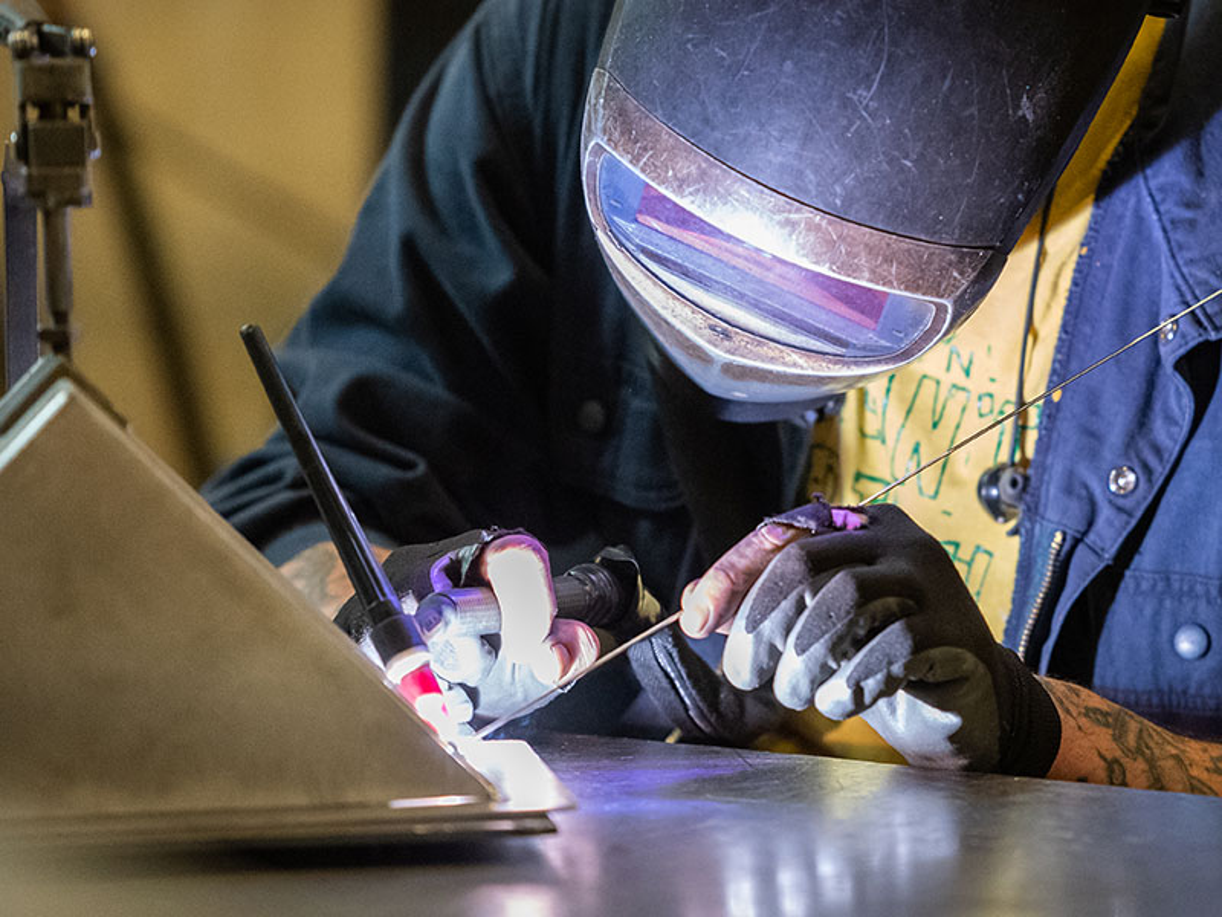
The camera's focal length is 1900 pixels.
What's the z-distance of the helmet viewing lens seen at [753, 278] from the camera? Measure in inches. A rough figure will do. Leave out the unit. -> 27
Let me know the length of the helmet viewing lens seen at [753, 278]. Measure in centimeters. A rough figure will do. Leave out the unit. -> 13
